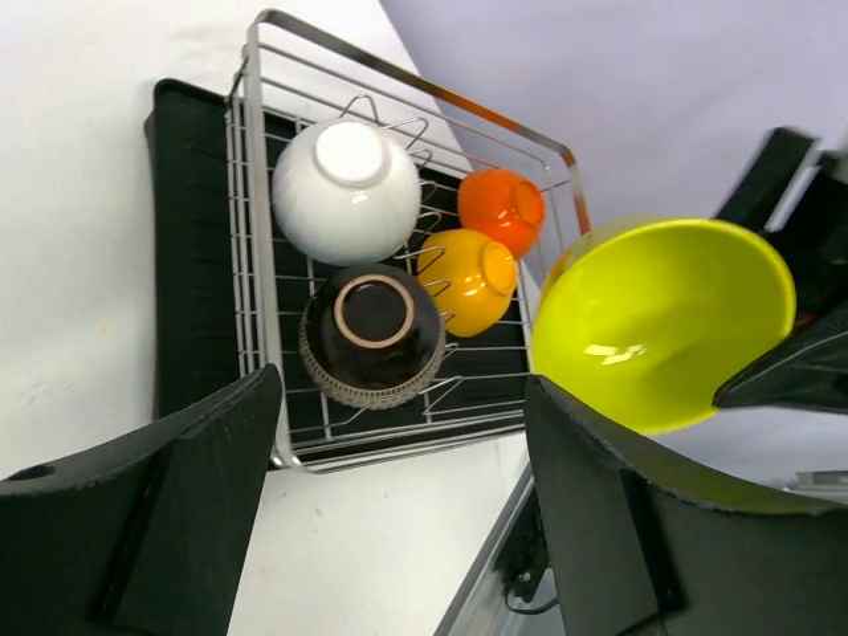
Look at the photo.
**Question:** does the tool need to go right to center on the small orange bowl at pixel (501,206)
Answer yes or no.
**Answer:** yes

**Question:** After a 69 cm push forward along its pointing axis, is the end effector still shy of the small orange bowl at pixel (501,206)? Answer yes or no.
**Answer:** no

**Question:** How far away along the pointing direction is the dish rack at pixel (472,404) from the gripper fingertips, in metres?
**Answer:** 0.190 m

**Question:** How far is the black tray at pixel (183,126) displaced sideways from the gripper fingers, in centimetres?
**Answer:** left: 18.2 cm

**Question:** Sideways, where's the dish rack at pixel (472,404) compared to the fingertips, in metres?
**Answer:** right: 0.054 m

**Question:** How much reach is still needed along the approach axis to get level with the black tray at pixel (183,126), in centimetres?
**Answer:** 28.4 cm

